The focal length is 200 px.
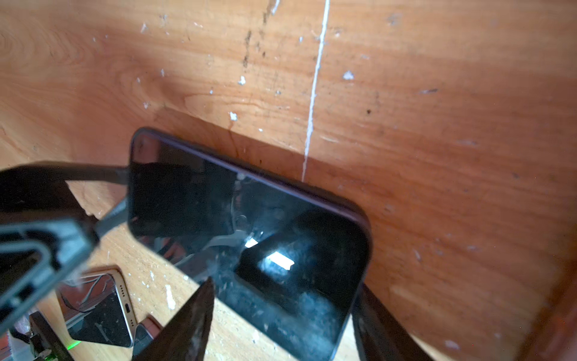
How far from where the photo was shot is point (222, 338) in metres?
0.143

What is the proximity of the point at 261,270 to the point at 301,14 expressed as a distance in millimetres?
113

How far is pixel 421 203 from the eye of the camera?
8.0 cm

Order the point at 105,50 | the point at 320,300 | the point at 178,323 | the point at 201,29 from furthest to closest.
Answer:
the point at 105,50 > the point at 201,29 > the point at 320,300 > the point at 178,323

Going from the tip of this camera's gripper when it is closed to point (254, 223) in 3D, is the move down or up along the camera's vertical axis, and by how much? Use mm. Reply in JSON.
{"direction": "up", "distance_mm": 29}

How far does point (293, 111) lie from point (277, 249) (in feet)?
0.203

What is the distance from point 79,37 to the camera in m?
0.172

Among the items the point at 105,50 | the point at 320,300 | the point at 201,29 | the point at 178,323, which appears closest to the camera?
the point at 178,323

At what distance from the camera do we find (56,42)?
7.55 inches

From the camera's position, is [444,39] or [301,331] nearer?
[444,39]

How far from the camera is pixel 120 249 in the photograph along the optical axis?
0.189 metres

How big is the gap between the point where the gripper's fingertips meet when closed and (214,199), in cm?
5.2

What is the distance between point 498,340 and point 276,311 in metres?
0.087

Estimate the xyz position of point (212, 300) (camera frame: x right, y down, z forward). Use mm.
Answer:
(-32, 54, 93)

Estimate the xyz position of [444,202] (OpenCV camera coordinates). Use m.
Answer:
(0.062, 0.010, 0.077)

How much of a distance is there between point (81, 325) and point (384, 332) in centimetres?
33.4

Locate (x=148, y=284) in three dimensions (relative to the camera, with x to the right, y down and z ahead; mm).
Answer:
(-117, 89, 176)

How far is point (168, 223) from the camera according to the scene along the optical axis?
12.0cm

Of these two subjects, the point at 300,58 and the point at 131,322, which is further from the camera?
the point at 131,322

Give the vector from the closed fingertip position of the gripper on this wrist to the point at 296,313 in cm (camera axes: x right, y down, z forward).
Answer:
(0.8, 1.0, 0.0)

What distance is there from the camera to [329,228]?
8.4 centimetres

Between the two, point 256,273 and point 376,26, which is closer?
point 376,26

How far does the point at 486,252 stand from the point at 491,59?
2.46 inches

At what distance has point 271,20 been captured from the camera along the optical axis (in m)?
0.097

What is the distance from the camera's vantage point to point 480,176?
2.81 inches

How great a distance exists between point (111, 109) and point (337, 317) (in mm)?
210

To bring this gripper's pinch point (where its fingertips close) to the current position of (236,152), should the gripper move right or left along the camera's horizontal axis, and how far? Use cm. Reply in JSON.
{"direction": "left", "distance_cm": 2.6}
